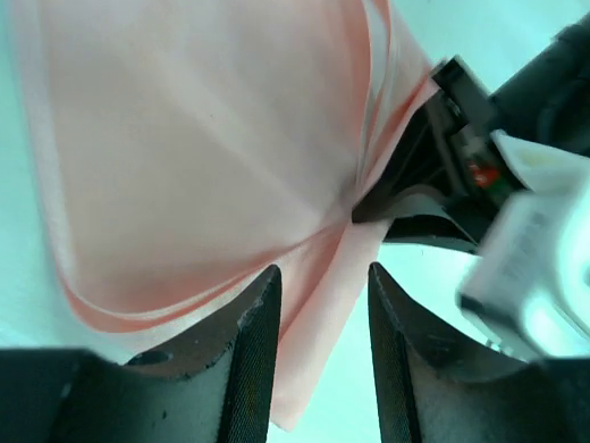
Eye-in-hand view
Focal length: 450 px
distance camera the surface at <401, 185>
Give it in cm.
About 21.7 centimetres.

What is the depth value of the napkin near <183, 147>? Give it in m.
About 0.228 metres.

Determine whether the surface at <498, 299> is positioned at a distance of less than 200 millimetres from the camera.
Yep.

